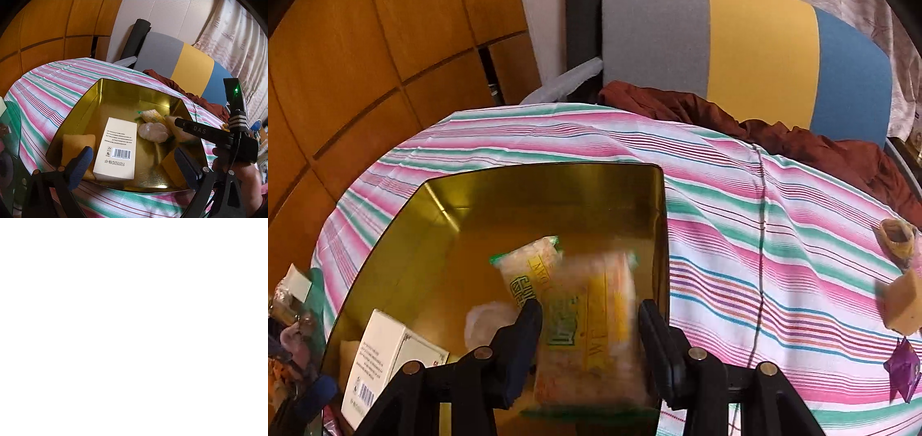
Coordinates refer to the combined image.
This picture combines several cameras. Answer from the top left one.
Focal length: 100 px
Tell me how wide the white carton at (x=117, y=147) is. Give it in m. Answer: 0.050m
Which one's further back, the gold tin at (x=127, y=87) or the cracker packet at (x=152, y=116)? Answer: The gold tin
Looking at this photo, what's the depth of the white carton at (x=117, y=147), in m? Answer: 0.134m
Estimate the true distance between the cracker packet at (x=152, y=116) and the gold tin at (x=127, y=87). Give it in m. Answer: 0.126m
